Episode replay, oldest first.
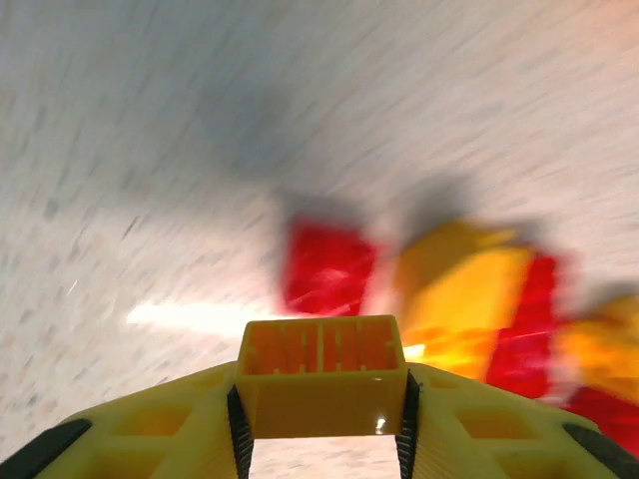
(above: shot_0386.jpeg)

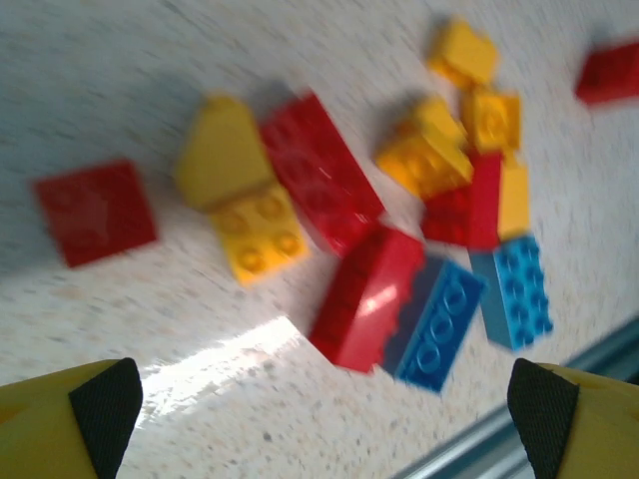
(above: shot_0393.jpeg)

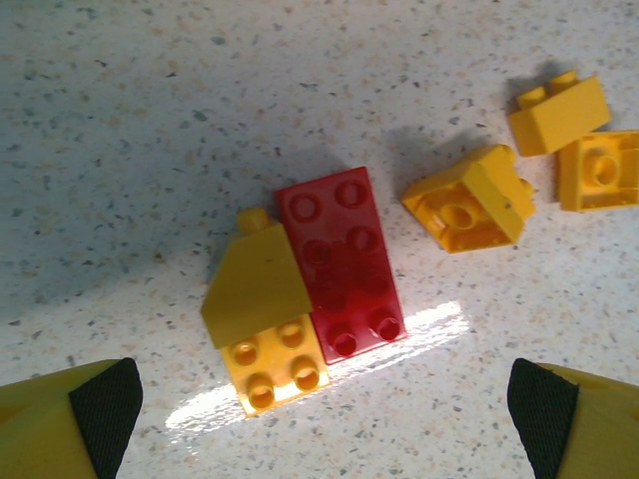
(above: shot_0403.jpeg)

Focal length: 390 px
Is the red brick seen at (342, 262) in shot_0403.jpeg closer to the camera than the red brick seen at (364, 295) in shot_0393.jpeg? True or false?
true
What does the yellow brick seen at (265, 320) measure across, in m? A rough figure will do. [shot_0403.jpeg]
0.03m
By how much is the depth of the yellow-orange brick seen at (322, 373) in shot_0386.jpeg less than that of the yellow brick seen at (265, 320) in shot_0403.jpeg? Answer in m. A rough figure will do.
0.04m
